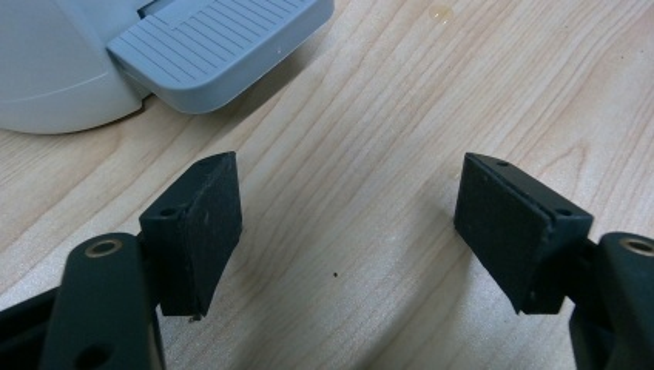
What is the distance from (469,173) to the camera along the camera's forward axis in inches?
3.30

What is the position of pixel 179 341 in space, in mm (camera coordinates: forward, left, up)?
(89, 40, -42)

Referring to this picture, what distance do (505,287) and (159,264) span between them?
0.07 m

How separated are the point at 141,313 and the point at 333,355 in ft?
0.19

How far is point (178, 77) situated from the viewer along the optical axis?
8.9cm

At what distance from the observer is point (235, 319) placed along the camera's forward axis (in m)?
0.09

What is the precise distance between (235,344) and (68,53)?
0.296 ft

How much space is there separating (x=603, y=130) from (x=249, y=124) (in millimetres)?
128

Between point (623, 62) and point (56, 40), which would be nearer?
point (56, 40)

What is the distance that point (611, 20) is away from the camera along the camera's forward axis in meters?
0.14

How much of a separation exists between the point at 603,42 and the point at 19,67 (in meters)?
0.20

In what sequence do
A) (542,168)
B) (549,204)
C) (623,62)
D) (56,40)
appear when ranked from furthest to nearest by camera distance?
(623,62) > (542,168) > (56,40) > (549,204)

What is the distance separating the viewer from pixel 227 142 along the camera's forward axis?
116 mm

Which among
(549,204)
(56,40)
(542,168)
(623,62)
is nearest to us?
(549,204)

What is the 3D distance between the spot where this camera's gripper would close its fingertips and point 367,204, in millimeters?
7

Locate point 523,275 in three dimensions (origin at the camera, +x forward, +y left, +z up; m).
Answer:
(0.066, -0.039, -0.018)

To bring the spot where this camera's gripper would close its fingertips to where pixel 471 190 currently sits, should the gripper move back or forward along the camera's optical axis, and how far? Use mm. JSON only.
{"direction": "back", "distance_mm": 28}

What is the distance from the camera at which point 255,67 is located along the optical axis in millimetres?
97

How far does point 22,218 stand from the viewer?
0.10m

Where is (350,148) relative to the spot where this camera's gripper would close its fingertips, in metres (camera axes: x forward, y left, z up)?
(0.004, 0.002, 0.015)

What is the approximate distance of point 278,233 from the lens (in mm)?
102

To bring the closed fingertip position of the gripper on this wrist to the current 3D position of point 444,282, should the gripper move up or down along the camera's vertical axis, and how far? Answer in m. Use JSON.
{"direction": "down", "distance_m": 0.026}

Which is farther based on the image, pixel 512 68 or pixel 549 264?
pixel 512 68

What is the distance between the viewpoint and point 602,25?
144 mm

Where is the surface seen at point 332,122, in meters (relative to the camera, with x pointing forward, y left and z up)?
(0.120, -0.002, 0.023)

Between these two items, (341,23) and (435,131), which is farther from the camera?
(341,23)

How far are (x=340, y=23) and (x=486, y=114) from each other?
71 millimetres
